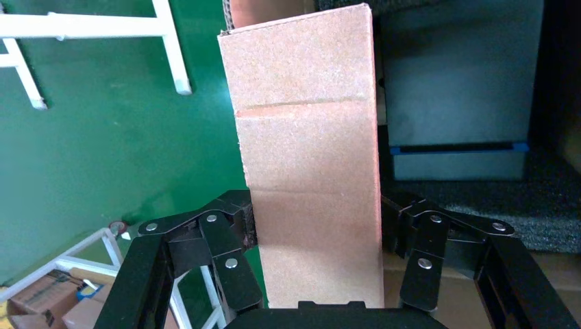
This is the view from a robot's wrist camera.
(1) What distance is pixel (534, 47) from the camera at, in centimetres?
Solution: 38.4 cm
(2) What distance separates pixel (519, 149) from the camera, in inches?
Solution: 16.7 in
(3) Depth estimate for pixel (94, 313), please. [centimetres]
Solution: 109.5 cm
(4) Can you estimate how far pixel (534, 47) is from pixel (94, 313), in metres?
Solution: 1.420 m
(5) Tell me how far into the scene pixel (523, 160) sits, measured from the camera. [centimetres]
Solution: 42.1 cm
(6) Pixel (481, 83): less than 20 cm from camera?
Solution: No
